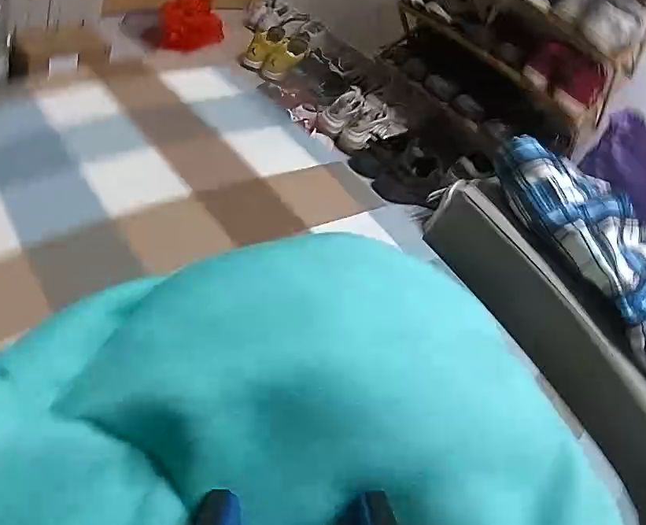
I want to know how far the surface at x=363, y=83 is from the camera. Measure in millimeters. 1369
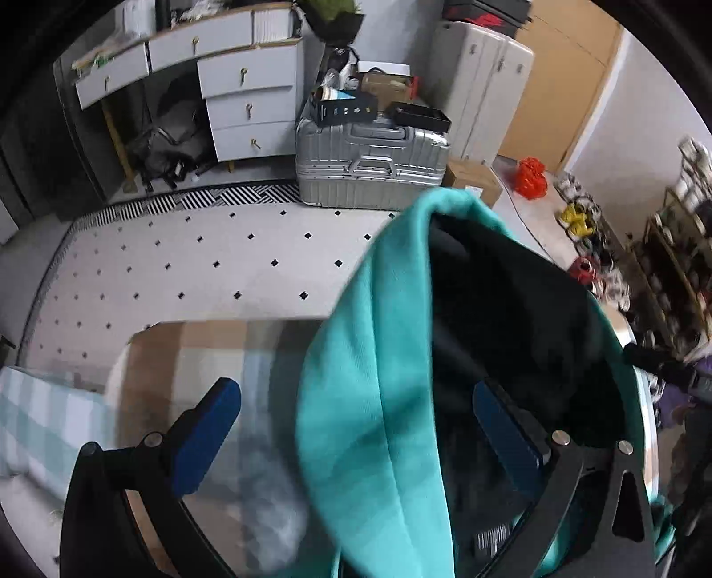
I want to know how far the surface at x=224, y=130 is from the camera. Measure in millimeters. 815
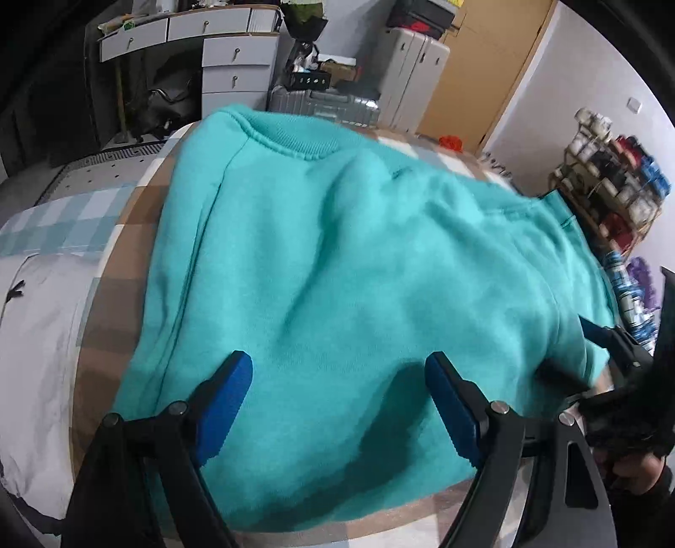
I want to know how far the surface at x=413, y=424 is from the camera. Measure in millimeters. 105
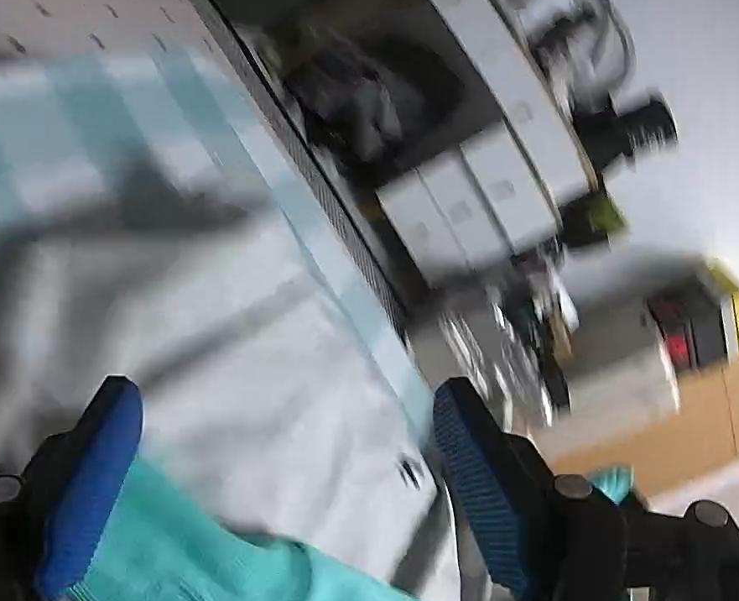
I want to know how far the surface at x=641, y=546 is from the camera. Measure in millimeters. 75
